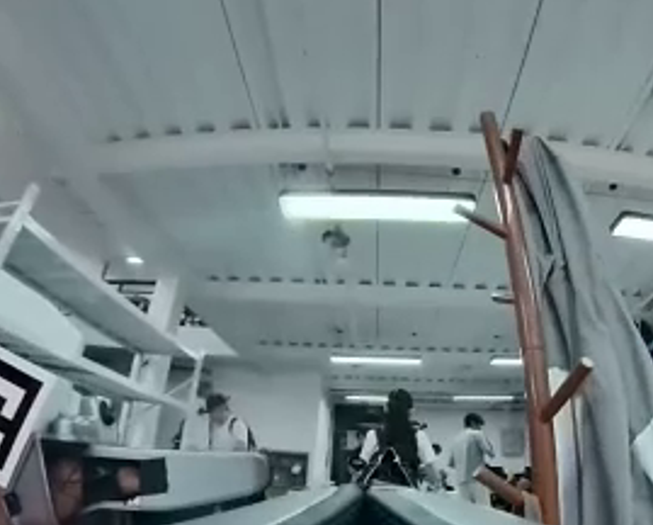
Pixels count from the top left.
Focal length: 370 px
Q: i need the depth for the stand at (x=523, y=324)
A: 44 cm
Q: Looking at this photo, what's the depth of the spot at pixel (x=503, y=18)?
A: 140 cm
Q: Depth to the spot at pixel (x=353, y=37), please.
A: 162 cm
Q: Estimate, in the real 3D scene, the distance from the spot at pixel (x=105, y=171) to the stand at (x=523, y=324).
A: 266 cm
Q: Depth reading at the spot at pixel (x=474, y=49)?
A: 156 cm
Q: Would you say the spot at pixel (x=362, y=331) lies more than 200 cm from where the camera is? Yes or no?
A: Yes
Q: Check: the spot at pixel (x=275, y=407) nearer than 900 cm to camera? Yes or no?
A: Yes
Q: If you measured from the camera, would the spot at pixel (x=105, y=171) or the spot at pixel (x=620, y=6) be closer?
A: The spot at pixel (x=620, y=6)
